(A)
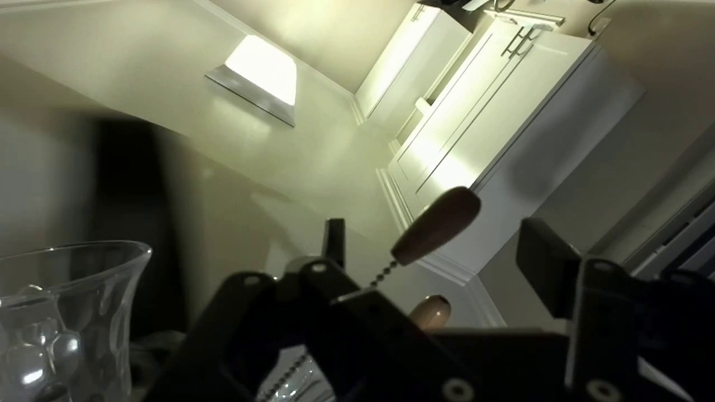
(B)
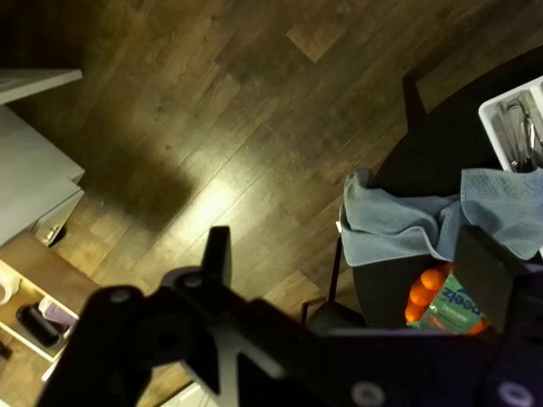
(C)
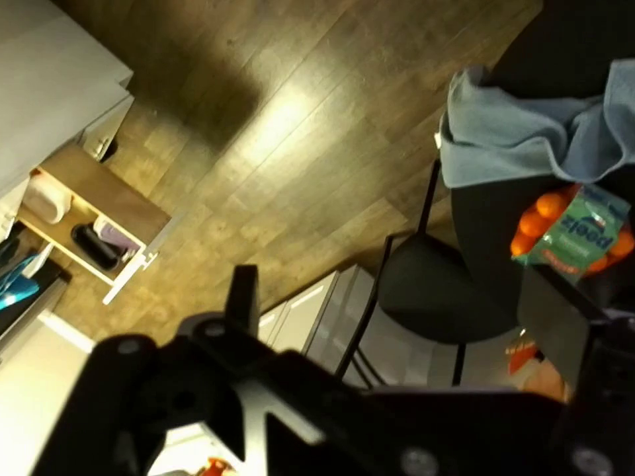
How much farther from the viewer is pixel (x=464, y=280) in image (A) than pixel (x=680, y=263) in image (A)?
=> ~0.58 m
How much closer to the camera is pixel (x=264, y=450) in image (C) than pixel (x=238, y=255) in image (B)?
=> 1.88 m
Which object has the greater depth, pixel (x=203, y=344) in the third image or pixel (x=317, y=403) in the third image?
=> Pixel (x=203, y=344) in the third image
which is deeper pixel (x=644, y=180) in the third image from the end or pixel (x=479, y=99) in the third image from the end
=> Pixel (x=479, y=99) in the third image from the end
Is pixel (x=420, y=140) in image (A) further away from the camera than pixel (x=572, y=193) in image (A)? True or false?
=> True
